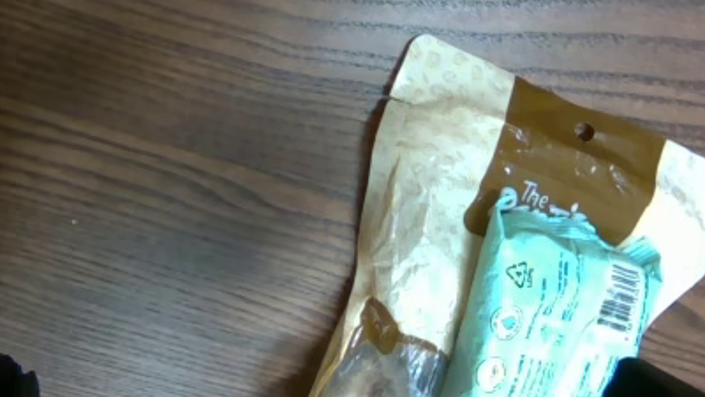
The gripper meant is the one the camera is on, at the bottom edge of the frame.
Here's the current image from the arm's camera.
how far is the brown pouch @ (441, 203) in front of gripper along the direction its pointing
Around 0.116 metres.
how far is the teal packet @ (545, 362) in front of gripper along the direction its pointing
Around 0.086 metres.
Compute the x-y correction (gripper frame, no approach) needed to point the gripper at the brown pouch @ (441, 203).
Right by 0.052 metres; down by 0.026 metres.
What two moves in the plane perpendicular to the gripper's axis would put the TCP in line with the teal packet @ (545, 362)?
Right by 0.089 metres; down by 0.075 metres.
